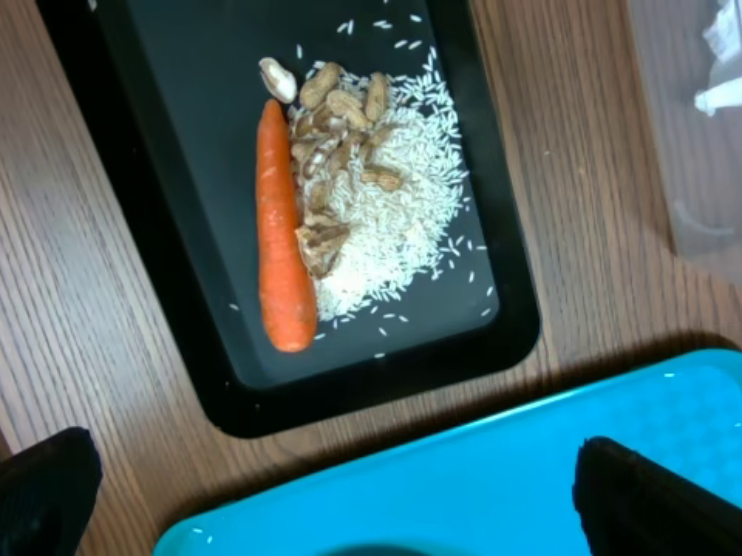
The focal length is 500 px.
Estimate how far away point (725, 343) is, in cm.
30.6
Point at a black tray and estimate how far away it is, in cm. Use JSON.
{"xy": [159, 56], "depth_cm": 26.7}
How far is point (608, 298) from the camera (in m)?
0.299
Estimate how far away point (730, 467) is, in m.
0.324
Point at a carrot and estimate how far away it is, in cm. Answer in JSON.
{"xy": [286, 292], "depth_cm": 26.8}
